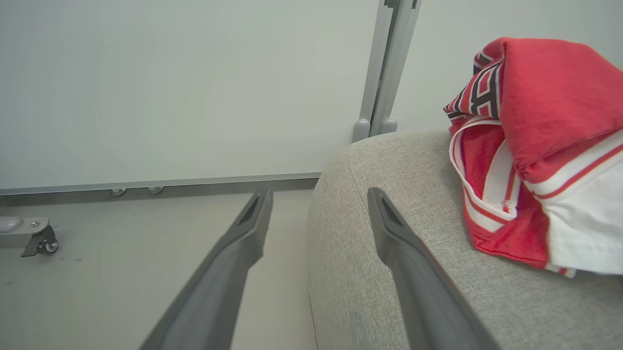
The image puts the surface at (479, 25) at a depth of 18.9 in.
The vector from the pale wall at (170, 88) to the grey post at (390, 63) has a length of 18.3 in.
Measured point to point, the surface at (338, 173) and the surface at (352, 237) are 3.6 in apart.
